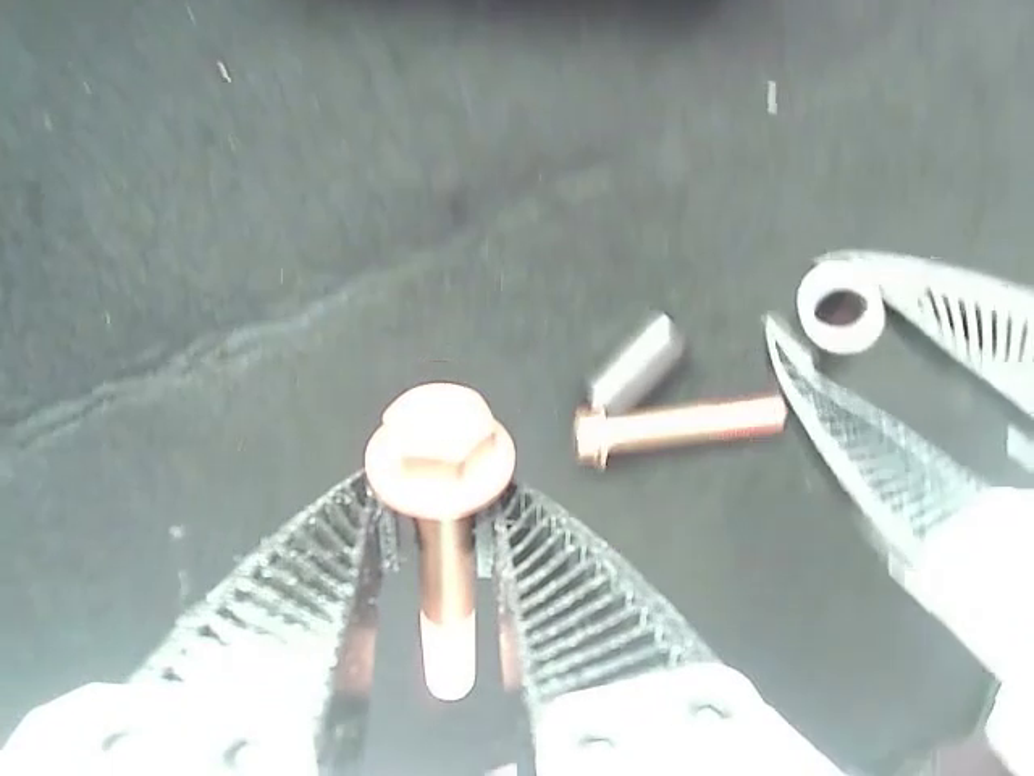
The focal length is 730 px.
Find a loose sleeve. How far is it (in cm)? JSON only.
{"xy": [634, 358], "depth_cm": 26.2}
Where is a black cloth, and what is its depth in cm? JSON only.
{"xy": [241, 209], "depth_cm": 27.1}
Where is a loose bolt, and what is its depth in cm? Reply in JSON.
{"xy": [680, 427], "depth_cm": 26.3}
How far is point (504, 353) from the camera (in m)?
0.27
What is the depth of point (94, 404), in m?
0.28
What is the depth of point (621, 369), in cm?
26.2
